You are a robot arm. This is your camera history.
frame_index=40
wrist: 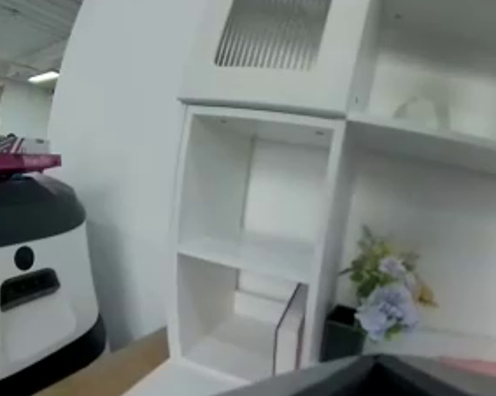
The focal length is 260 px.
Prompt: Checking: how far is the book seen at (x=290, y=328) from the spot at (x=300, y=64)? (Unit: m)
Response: around 0.402m

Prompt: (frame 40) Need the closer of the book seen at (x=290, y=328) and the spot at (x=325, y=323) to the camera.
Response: the book seen at (x=290, y=328)

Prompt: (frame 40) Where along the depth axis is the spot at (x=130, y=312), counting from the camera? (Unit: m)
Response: around 0.985m

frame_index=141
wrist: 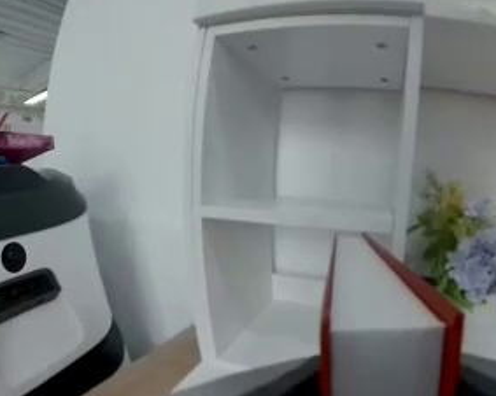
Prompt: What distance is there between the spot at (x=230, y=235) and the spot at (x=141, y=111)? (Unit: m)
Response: around 0.529m

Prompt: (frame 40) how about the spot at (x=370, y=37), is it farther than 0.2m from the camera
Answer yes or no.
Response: yes

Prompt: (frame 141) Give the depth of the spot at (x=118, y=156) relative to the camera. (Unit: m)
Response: around 0.836m

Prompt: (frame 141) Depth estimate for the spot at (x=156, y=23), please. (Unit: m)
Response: around 0.745m

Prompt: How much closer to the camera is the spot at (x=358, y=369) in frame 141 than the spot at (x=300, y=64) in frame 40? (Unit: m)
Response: 0.320m

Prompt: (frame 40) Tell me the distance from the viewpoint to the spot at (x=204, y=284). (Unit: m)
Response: around 0.592m

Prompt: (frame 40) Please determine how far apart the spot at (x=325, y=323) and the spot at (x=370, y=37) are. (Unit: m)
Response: around 0.568m

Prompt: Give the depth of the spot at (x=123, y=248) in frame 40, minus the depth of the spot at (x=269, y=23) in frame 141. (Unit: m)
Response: 0.641m

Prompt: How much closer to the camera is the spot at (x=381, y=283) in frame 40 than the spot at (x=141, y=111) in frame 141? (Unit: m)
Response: 0.366m

